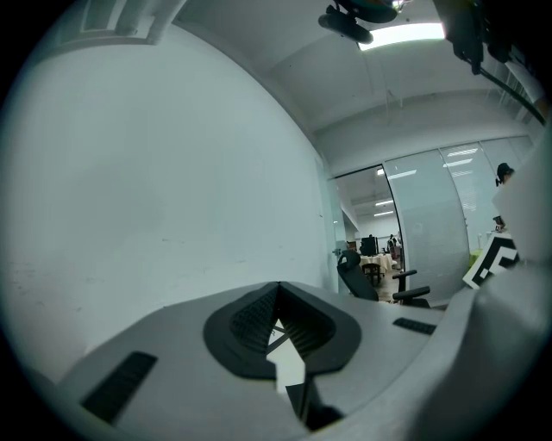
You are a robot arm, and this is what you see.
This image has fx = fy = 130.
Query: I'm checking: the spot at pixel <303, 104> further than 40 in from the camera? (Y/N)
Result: Y
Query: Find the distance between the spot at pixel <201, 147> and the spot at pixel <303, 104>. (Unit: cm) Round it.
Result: It's about 226 cm.
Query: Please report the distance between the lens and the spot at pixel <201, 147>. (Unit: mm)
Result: 421 mm from the camera.
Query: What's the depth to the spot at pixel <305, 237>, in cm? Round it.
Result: Roughly 96 cm.
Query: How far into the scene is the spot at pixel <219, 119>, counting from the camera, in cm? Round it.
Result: Around 50 cm.
